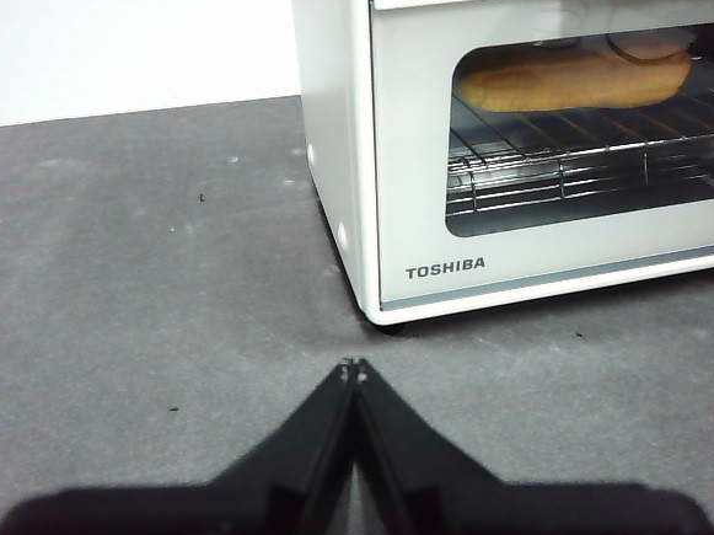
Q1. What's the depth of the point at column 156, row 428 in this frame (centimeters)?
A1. approx. 26.9 centimeters

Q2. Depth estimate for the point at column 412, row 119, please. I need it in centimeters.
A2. approx. 23.4 centimeters

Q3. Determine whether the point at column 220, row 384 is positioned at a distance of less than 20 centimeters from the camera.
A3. no

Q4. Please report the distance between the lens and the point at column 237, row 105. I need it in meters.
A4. approx. 0.684 meters

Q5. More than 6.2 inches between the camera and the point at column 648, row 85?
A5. yes

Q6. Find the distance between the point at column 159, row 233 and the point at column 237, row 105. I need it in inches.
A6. approx. 12.1 inches

